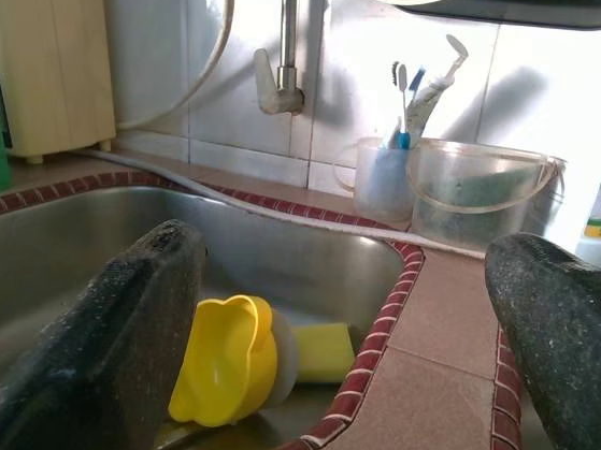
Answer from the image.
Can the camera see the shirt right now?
no

